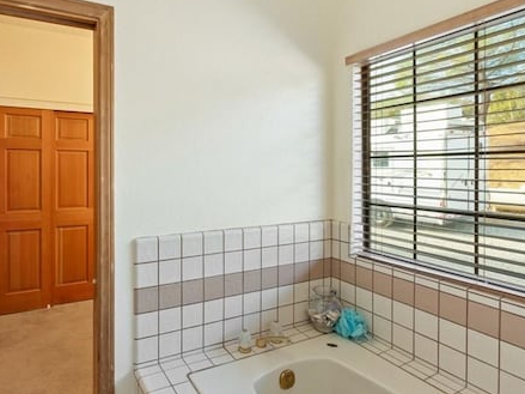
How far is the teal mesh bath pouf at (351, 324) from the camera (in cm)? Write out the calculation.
Opposite edges: (334, 325), (368, 325)
Real span ≈ 17.2 cm
Span in pixels = 368 - 334 = 34 px
Focal length ≈ 340 px
Depth = focal length · real span / span in pixels = 340 · 17.2 / 34 = 172.0 cm
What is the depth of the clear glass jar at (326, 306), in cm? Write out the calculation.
Opposite edges: (324, 285), (324, 333)
Real span ≈ 25.0 cm
Span in pixels = 333 - 285 = 48 px
Depth = focal length · real span / span in pixels = 340 · 25.0 / 48 = 177.1 cm
